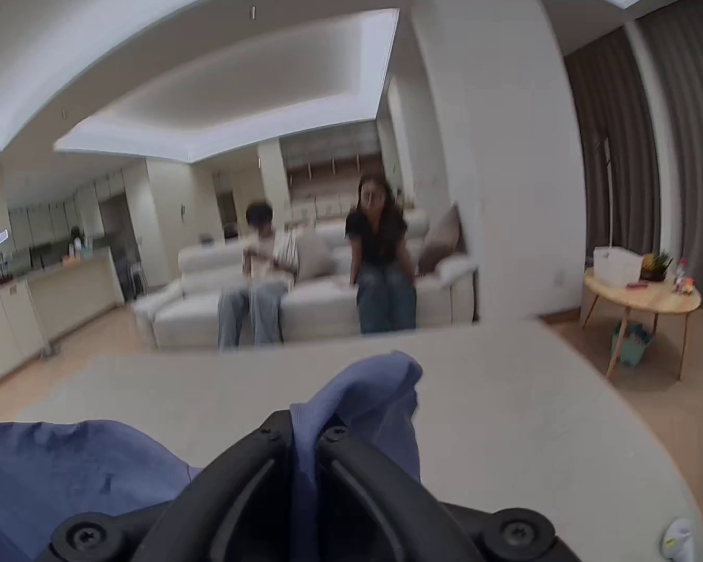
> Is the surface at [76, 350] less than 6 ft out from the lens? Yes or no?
No.
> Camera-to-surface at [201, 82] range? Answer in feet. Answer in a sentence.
It's 8.7 ft away.
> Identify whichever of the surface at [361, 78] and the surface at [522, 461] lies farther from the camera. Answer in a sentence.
My answer is the surface at [361, 78].
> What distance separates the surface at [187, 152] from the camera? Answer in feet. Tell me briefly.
16.4 ft from the camera.
